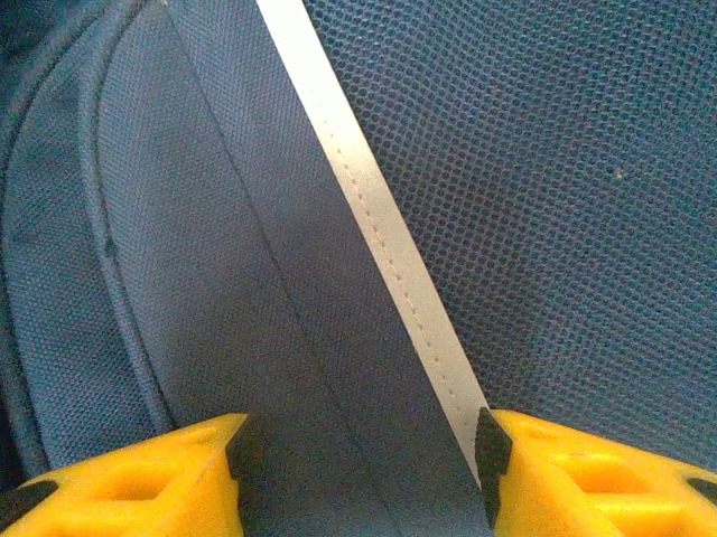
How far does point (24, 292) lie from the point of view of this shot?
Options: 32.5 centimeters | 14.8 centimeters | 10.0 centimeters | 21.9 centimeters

10.0 centimeters

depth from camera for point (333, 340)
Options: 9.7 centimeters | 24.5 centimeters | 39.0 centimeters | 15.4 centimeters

9.7 centimeters

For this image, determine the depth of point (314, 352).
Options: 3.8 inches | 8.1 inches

3.8 inches

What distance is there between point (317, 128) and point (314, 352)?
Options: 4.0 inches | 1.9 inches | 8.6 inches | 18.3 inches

1.9 inches

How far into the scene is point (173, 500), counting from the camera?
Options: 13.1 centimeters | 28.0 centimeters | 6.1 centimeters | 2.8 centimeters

6.1 centimeters

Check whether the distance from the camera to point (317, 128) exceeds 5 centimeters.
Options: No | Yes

Yes

